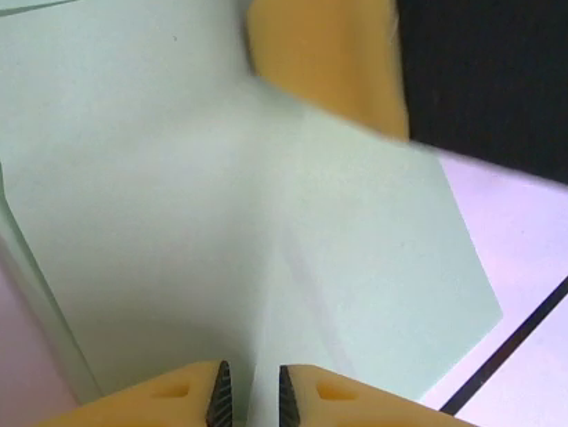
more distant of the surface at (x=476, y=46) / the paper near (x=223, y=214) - The paper near (x=223, y=214)
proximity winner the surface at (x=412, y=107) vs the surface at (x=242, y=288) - The surface at (x=412, y=107)
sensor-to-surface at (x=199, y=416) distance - 7.2 cm
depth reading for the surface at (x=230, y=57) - 10.6 cm
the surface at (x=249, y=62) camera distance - 10.8 cm
